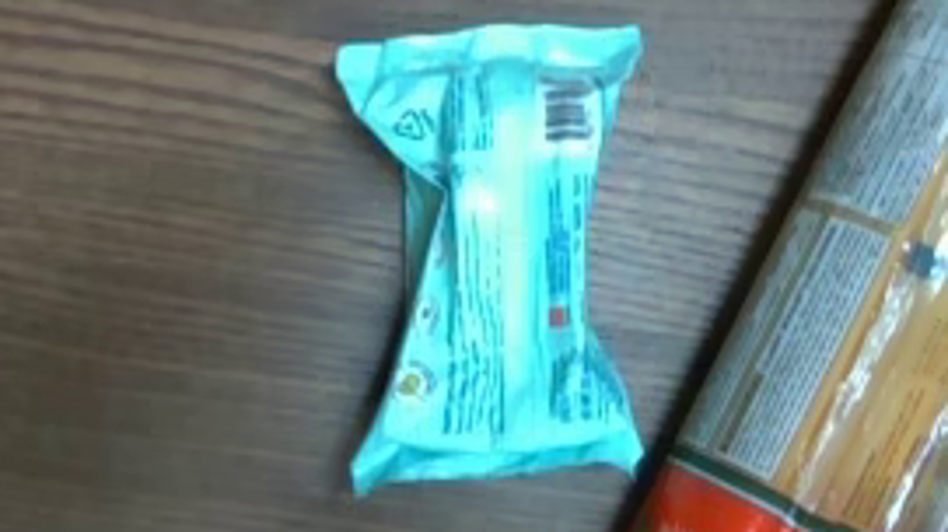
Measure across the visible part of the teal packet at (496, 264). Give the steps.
Physical size ≈ 12.4 cm
Opposite edges: (488, 26), (504, 473)
Size in pixels = √((504 − 488)² + (473 − 26)²) = 447 px
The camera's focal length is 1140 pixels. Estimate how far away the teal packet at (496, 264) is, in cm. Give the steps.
Depth = focal length × physical size / size in pixels = 1140 × 12.4 / 447 = 31.6 cm
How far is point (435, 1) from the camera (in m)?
0.333
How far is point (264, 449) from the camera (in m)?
0.329
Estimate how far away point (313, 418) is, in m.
0.331
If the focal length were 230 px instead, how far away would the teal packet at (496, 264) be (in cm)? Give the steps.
Depth = focal length × physical size / size in pixels = 230 × 12.4 / 447 = 6.4 cm
